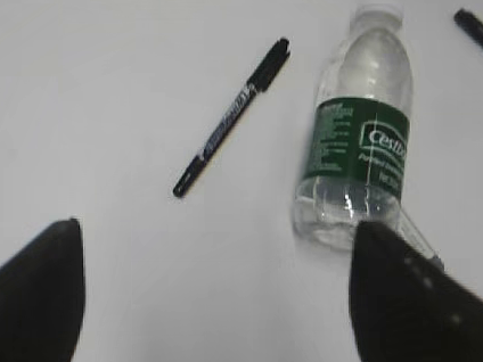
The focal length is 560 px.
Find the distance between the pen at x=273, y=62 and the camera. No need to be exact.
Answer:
40 centimeters
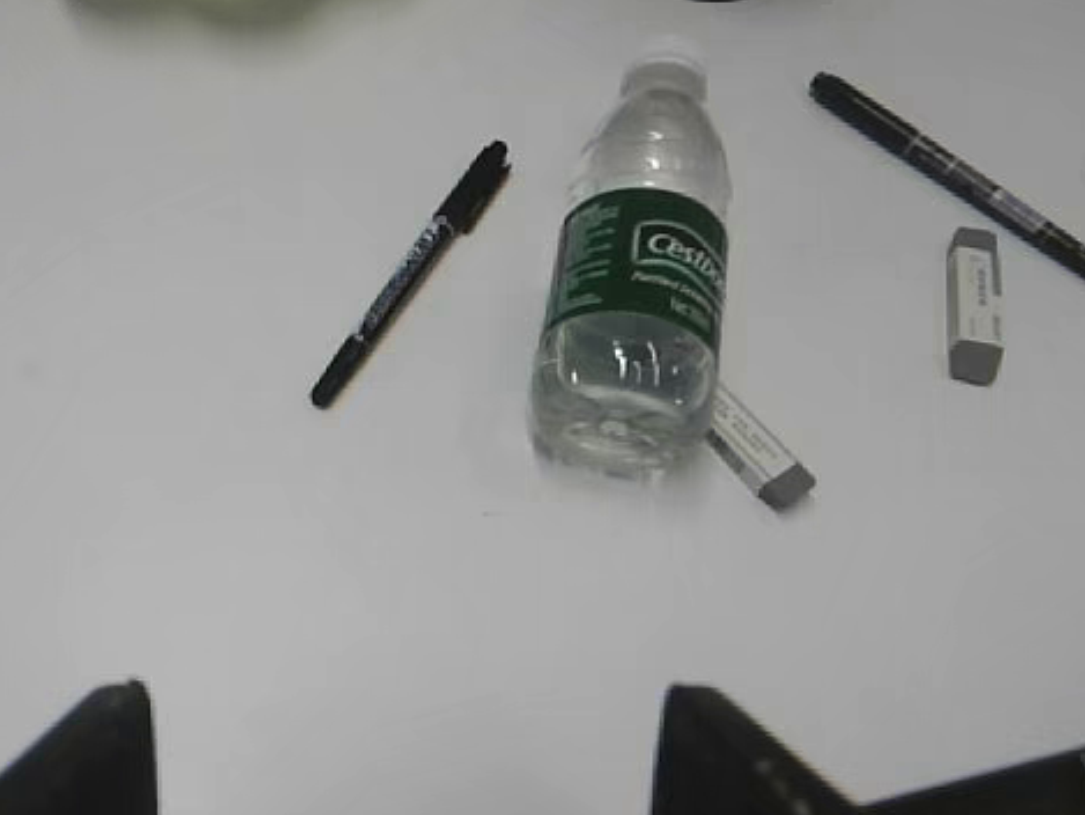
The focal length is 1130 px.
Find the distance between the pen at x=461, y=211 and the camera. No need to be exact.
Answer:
44 centimeters
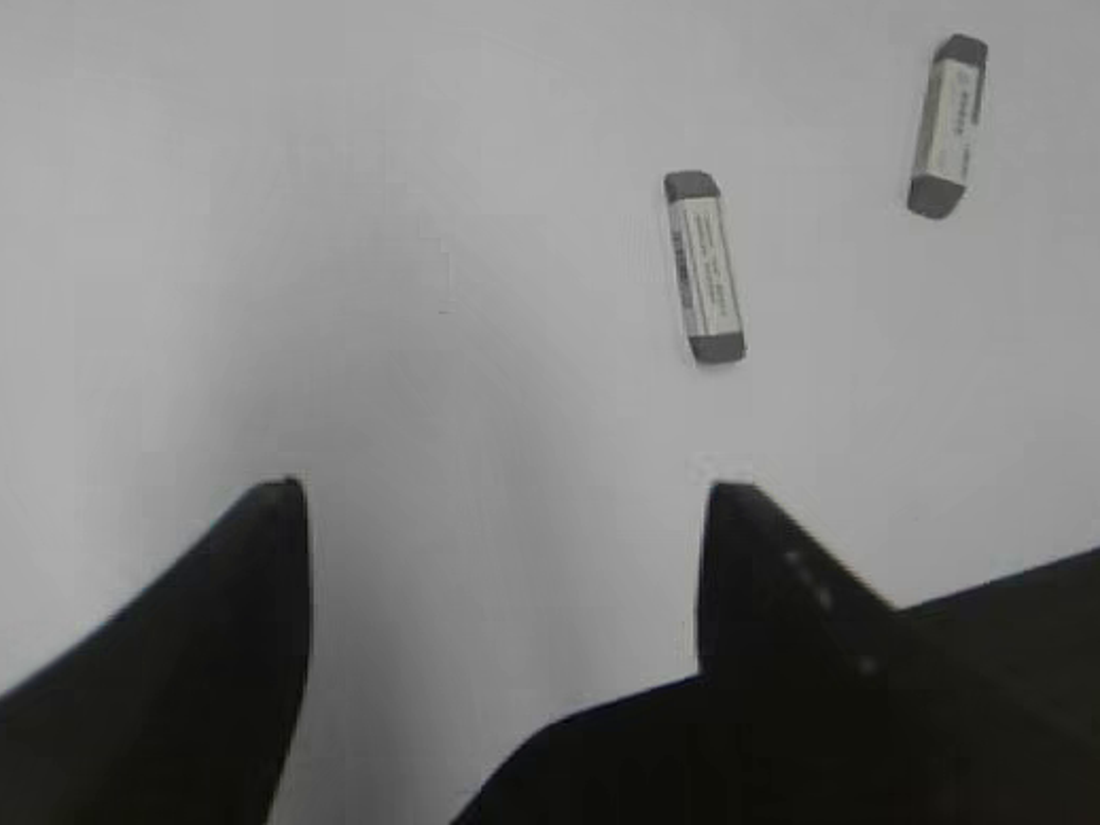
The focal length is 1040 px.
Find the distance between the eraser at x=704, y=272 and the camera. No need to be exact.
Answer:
34 centimeters
